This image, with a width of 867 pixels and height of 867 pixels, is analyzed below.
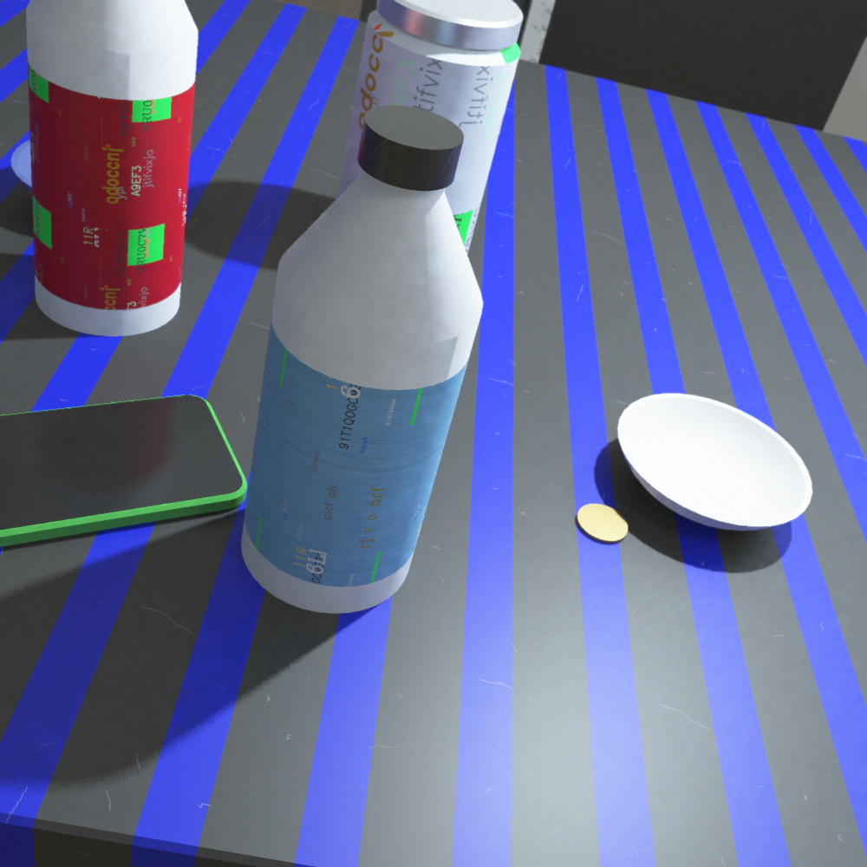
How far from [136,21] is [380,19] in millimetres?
157

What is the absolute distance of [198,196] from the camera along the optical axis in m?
0.61

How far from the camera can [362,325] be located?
1.016ft

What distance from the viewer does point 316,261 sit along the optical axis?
315 millimetres

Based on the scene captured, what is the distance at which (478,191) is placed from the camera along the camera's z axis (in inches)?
22.66

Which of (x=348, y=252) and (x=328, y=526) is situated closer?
(x=348, y=252)

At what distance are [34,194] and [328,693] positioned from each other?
26.5cm

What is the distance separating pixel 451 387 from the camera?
34.0 centimetres

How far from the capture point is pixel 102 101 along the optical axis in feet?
1.37

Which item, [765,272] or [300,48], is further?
[300,48]

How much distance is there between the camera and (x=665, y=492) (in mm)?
453

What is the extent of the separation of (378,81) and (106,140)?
160mm

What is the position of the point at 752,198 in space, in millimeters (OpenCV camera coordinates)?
(247, -182, 798)

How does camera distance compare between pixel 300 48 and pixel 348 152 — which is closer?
pixel 348 152

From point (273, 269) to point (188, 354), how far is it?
0.10 metres

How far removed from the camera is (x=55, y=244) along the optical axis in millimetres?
464

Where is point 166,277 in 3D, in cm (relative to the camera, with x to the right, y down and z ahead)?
(-12.7, -7.4, 49.0)
